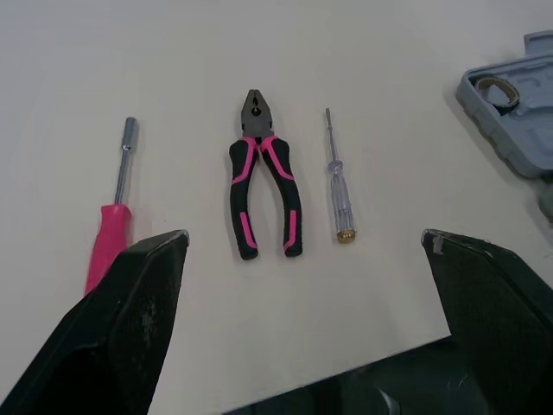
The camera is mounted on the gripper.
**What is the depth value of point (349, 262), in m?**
It's about 0.250 metres away.

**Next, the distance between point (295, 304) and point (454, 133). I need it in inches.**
approx 8.5 inches

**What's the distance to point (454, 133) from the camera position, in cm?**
Around 30.9 centimetres.

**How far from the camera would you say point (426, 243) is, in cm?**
10.1 centimetres, roughly.

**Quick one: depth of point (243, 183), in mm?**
About 254 millimetres from the camera.

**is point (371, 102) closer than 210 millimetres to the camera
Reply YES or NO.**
NO

